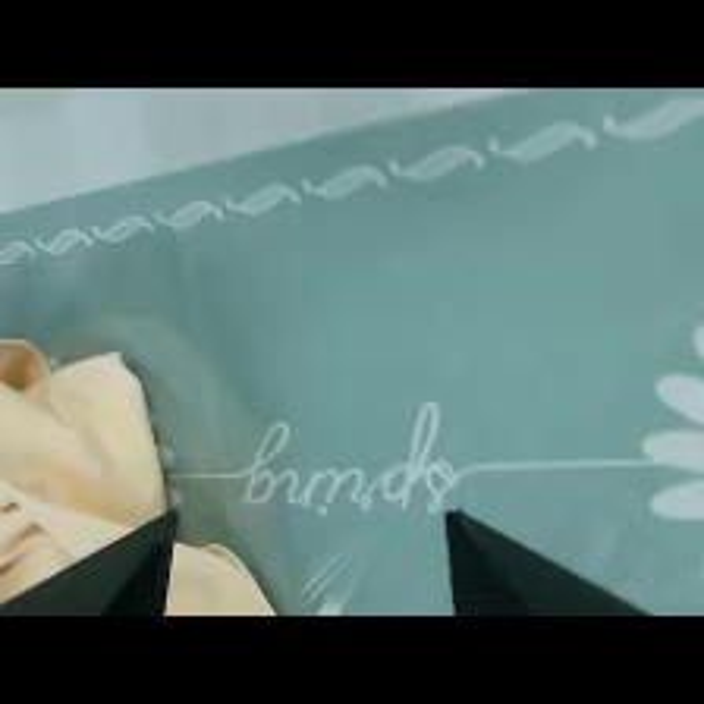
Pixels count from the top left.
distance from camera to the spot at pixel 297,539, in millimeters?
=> Close to 325mm.
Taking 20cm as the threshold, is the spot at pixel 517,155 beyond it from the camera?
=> yes
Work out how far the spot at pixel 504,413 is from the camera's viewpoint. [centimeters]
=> Roughly 26.7cm from the viewpoint.
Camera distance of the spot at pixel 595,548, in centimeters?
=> Maybe 26.3cm.
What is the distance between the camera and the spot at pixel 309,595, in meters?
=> Approximately 0.330m.
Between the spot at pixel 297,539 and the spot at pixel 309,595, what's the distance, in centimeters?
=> My estimate is 2.8cm.
